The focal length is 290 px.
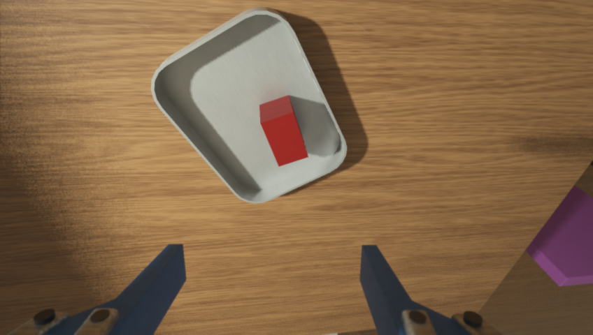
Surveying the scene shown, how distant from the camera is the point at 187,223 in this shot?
473 mm

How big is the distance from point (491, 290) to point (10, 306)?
1.034 metres

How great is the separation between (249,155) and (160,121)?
122 mm

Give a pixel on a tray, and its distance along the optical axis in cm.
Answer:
[233, 96], 35.8 cm

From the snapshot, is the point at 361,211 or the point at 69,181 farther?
the point at 361,211

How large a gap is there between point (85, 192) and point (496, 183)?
65.6cm

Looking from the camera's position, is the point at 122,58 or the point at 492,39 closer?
the point at 122,58

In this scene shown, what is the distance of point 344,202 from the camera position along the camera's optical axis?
0.489m

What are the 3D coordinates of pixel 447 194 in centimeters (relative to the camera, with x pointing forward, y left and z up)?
(50.9, -26.3, -4.7)

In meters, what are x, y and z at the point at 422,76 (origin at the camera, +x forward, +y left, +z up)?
(0.377, -0.163, 0.118)

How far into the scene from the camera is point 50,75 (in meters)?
0.322

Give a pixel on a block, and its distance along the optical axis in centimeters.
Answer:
(282, 130), 33.6 centimeters

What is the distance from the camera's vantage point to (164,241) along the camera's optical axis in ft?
1.608

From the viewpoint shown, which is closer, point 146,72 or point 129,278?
point 146,72

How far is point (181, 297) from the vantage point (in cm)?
58.5

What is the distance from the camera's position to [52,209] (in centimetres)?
42.5

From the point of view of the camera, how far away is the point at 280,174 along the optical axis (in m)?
0.435

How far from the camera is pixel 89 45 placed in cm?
30.9

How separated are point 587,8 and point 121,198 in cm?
65.8
